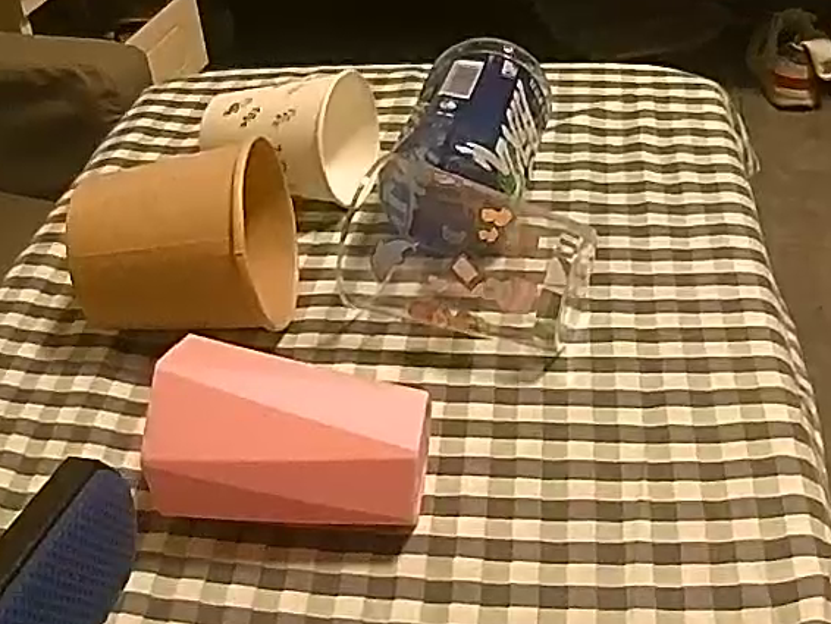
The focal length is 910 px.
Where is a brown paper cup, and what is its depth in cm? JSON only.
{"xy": [188, 245], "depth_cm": 35.5}
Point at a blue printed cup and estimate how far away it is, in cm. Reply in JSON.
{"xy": [474, 135], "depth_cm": 41.9}
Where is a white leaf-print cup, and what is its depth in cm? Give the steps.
Position in the image: (306, 128)
Endpoints: (279, 84), (302, 202)
Apparent size = √((302 − 279)² + (202 − 84)²) = 120 px
Physical size ≈ 6.3 cm
Depth = focal length × physical size ÷ apparent size = 910 × 6.3 ÷ 120 = 47.8 cm
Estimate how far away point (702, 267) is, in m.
0.43
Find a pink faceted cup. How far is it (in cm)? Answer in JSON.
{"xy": [291, 451], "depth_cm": 28.9}
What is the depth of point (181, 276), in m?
0.36
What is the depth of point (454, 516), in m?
0.32
